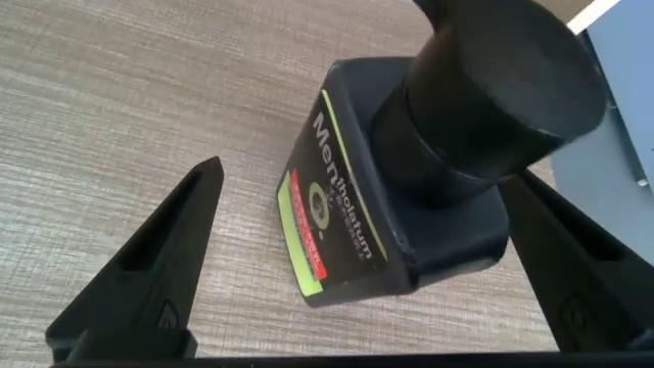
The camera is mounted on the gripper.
Can you see the black bottle? -> yep
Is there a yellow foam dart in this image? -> nope
